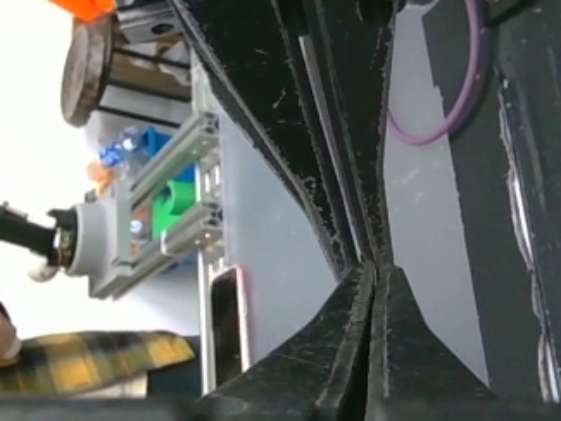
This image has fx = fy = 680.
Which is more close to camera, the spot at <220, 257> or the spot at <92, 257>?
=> The spot at <220, 257>
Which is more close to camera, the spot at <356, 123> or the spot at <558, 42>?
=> The spot at <356, 123>
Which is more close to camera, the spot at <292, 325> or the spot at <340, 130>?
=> The spot at <340, 130>
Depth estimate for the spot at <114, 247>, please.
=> 104.1 centimeters
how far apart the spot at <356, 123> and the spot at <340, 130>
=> 0.4 centimeters
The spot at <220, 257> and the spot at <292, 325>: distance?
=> 19.3 centimeters
